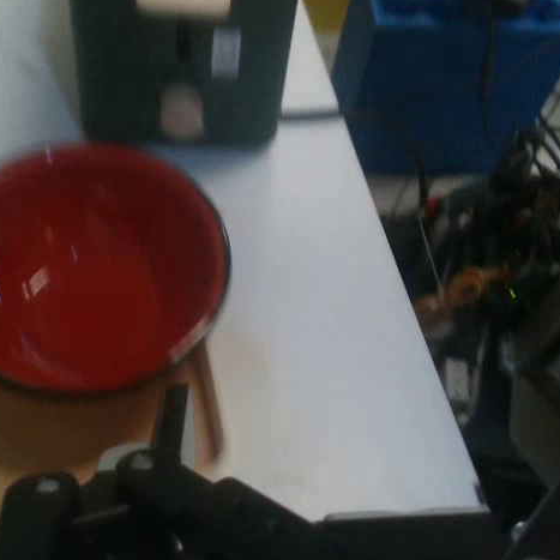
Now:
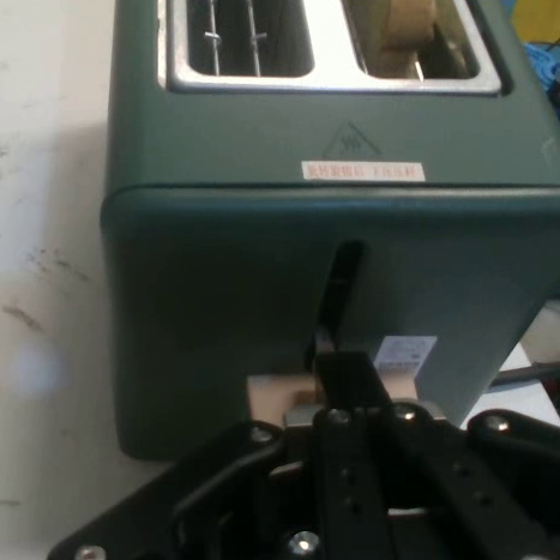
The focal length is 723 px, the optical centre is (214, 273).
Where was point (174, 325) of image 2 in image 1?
[104, 23]
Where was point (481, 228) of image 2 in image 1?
out of view
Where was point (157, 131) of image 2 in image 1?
out of view
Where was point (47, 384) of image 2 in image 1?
[43, 109]
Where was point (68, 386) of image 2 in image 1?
[56, 111]
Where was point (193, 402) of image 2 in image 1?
[121, 89]
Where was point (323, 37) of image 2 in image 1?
out of view
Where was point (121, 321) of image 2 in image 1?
[78, 21]
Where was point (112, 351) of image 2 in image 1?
[75, 50]
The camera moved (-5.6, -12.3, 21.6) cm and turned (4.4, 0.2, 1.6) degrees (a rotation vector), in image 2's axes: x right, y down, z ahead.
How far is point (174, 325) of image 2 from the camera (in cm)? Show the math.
Same point in image 1: (104, 23)
Lens distortion: small
Without the rotation = (104, 23) rotated by (-4.4, -0.2, -1.6) degrees = (98, 87)
Parallax in y = 87 - 325 = -238 px
Pixels from centre = 87 - 273 = -186 px
Depth = (focal length * move down - pixels from centre * move ahead) / parallax = (723 * (-12.3) - (-186) * 21.6) / (-238) = (-8892.9 - (-4017.6)) / (-238) = -4875.3 / (-238) = 20.5 cm
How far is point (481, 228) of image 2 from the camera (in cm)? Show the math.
Same point in image 1: out of view, so can't triangulate
Estimated depth ≈ 18.0 cm
